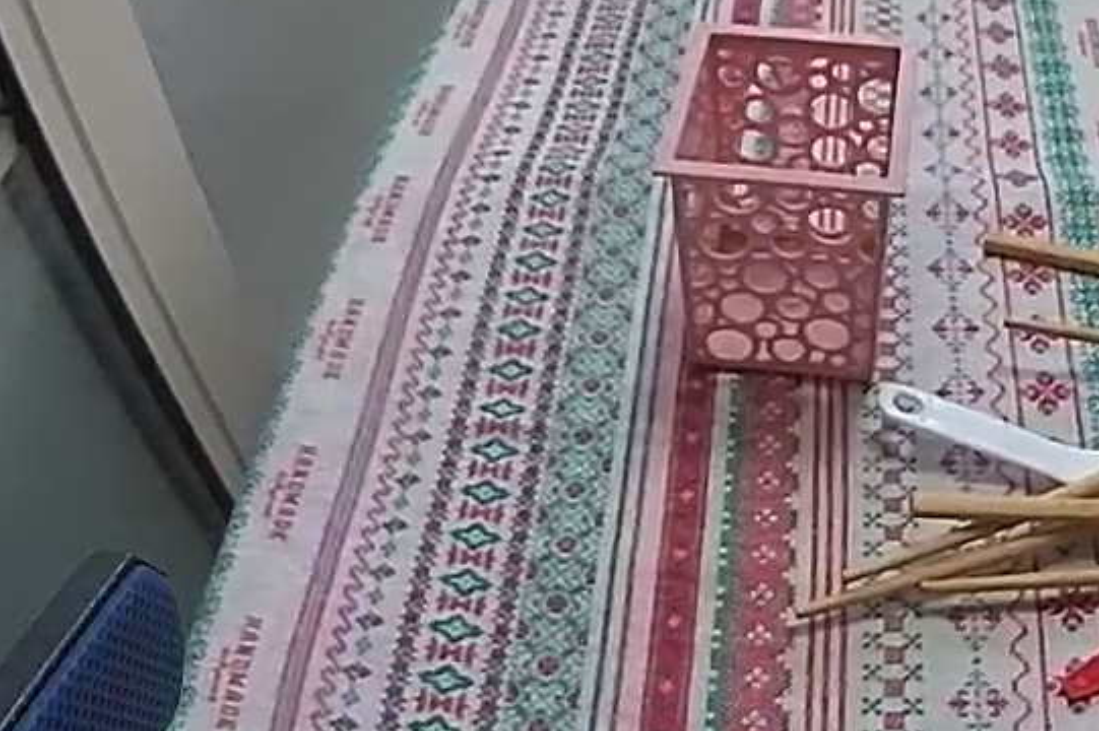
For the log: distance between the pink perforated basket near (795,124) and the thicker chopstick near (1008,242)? 114 millimetres.
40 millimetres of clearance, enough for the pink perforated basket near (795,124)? No.
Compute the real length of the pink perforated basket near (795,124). 119 millimetres.
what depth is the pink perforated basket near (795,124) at 432 millimetres.
